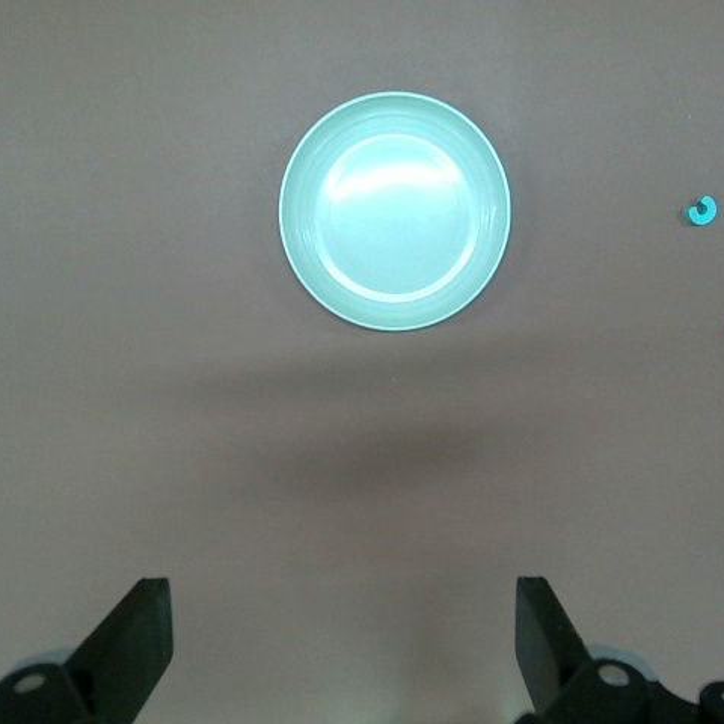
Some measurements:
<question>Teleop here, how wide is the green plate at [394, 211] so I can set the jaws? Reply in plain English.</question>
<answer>Measured across, the green plate at [394, 211] comes to 20 centimetres.</answer>
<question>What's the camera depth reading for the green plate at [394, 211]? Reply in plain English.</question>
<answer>The distance between the lens and the green plate at [394, 211] is 52 centimetres.</answer>
